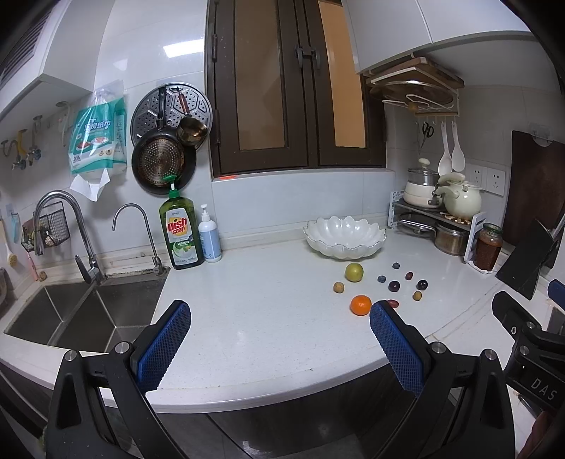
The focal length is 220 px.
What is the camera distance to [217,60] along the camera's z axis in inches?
22.93

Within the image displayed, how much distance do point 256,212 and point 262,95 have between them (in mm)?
461

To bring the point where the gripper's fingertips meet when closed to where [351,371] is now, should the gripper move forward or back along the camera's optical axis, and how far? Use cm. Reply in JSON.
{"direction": "forward", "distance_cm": 17.0}

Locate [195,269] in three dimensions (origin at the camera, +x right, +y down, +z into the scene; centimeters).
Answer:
(-26.9, 9.5, 65.1)

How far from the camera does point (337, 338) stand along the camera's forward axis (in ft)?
1.220

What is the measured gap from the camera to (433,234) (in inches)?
31.22

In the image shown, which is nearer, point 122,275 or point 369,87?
point 122,275

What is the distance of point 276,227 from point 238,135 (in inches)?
14.94

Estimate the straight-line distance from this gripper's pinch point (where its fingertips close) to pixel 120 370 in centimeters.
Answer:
9.9

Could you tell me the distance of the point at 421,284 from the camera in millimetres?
464

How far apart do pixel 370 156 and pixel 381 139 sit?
10.9cm

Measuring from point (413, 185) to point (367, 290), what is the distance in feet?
1.652

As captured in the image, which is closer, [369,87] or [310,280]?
[310,280]

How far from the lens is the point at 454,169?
0.586 metres

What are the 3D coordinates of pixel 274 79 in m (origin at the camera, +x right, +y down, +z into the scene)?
(-0.023, -0.624, 0.677)

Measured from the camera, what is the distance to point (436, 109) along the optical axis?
1.790 ft

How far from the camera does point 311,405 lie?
323 mm

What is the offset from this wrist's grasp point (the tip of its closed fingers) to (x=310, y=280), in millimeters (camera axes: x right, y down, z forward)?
(81, 73, 439)

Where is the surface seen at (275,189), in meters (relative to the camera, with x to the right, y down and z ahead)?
(-0.015, -0.180, 0.762)

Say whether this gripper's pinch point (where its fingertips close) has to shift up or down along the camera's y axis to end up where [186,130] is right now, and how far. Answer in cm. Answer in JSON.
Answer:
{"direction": "up", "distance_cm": 36.1}

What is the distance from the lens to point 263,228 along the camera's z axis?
31.68 inches

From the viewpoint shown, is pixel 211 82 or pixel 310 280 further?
pixel 211 82

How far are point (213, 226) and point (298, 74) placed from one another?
0.672 metres

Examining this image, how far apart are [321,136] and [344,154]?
0.418 feet

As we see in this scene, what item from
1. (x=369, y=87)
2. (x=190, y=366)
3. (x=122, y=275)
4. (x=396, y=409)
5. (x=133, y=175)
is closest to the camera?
(x=190, y=366)

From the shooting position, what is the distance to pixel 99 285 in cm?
58.7

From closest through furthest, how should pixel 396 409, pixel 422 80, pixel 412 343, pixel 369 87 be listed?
pixel 412 343, pixel 396 409, pixel 422 80, pixel 369 87
